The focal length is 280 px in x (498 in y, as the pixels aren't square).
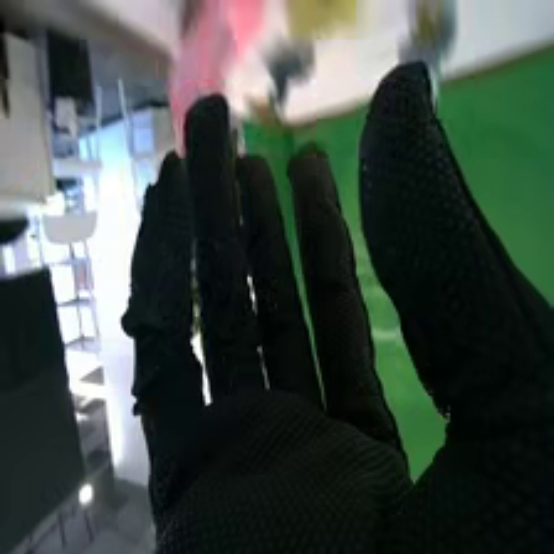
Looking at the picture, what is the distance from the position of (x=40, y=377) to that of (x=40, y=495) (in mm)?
164

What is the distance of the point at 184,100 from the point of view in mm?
158

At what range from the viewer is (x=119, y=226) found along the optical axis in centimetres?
273.5

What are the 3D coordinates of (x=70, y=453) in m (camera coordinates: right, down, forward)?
(-0.579, 0.279, 0.766)

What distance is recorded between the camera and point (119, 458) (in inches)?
122.10

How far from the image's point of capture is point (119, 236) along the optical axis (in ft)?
9.019

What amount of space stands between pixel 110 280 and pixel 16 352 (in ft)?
8.017

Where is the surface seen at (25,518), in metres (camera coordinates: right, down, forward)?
(-0.601, 0.324, 0.658)

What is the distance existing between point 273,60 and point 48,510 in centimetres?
86.4

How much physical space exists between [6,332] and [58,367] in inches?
5.14

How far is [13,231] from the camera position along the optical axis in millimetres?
736

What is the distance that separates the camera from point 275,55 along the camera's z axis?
0.228 metres

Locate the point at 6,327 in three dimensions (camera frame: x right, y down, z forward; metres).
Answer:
(-0.641, 0.070, 0.650)

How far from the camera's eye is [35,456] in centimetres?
68.7

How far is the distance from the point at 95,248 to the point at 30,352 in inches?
98.84

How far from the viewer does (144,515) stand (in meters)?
3.025

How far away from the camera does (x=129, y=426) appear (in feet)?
9.862

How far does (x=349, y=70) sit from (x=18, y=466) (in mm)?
861
